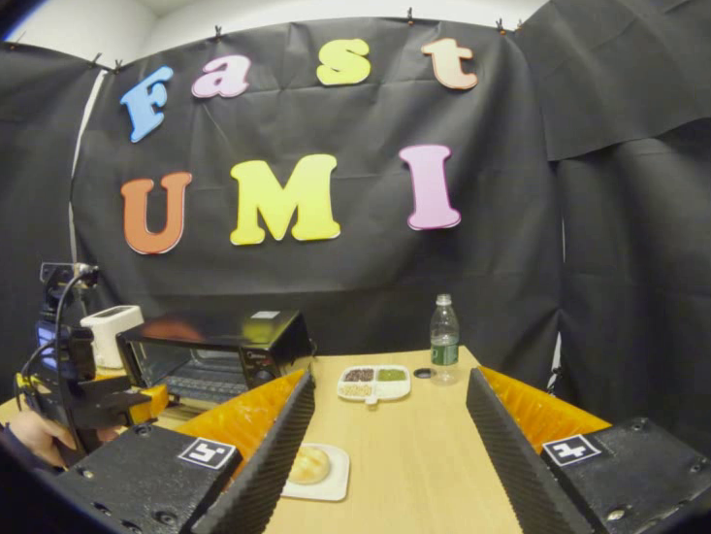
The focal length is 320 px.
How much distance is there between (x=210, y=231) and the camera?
0.93 m

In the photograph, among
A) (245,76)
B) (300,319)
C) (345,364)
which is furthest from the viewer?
(245,76)

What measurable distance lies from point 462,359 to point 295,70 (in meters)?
1.19

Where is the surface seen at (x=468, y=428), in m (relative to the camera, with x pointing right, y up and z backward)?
(0.188, -0.324, -0.445)

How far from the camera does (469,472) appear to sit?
33.2 cm

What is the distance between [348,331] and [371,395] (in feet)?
1.17

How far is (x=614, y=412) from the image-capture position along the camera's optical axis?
554mm

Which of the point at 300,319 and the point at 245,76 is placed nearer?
the point at 300,319

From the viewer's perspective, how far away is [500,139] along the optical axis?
2.857 feet

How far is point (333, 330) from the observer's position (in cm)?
93.9

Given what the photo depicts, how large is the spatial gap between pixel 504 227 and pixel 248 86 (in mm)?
1055

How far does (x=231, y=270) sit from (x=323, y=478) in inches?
30.14

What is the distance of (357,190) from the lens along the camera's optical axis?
36.29 inches

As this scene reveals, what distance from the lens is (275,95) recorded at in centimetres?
90.5

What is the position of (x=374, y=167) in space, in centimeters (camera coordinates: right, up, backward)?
(5.6, 34.9, -91.6)

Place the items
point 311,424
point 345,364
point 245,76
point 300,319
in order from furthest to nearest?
point 245,76, point 345,364, point 300,319, point 311,424

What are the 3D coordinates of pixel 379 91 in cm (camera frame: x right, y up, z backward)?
(6.9, 67.5, -89.9)

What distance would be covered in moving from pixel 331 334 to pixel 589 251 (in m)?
0.84

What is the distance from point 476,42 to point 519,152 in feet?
1.95

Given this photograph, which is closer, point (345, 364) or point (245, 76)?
point (345, 364)

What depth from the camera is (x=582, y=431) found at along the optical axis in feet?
0.23

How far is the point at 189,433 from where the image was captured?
84 millimetres

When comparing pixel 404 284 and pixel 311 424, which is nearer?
pixel 311 424
